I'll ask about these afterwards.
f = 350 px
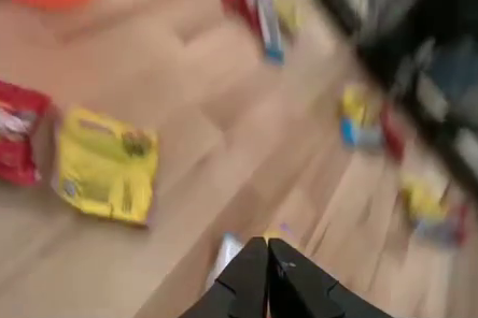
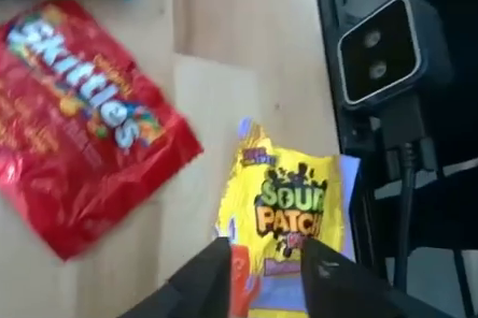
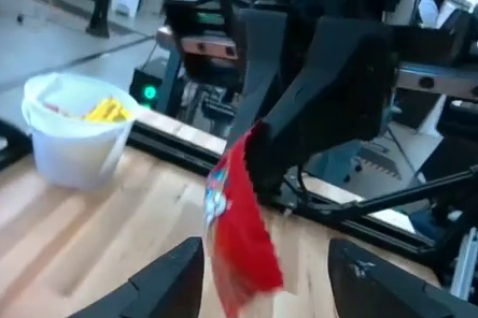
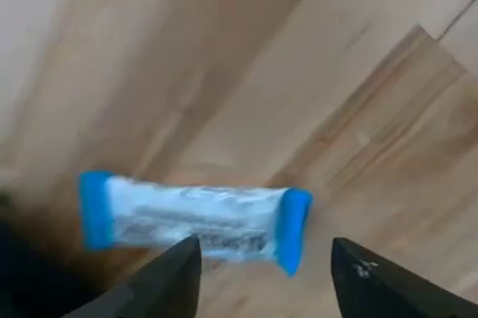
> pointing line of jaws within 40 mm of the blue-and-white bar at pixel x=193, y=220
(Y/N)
Y
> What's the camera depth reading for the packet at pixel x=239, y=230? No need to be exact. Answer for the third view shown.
107 mm
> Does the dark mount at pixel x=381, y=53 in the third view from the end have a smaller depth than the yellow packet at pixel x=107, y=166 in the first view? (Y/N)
Y
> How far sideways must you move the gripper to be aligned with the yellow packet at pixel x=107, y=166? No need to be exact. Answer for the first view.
left 102 mm
